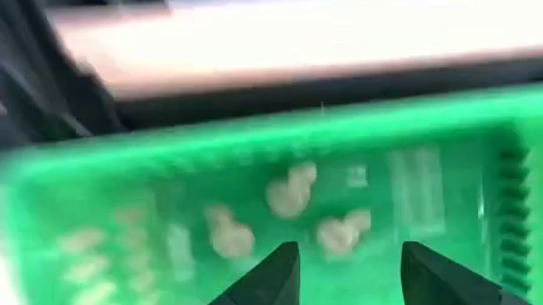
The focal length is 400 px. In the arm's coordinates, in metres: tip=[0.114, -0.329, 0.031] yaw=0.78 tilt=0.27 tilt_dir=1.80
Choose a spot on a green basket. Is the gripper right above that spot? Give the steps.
Green basket: pixel (324, 202)
Where the gripper would land: (337, 232)
Error right in the image ≈ -0.004 m
Error up in the image ≈ 0.010 m
Image right, in the arm's axes = (cos(yaw), sin(yaw)) = (cos(0.78), sin(0.78)) = (0.711, 0.703)
Image up, in the arm's axes = (-sin(yaw), cos(yaw)) = (-0.703, 0.711)
Move = error right × image right + error up × image up = -0.004 × (0.711, 0.703) + 0.010 × (-0.703, 0.711) = (-0.010, 0.004) m
Target = tip + move = (0.114, -0.329) + (-0.010, 0.004) = (0.104, -0.325) m
Distance to move = √((-0.010)² + 0.004²) = 0.011 m
Lined up (within 0.02 m)? 0.011 < 0.02, so yes
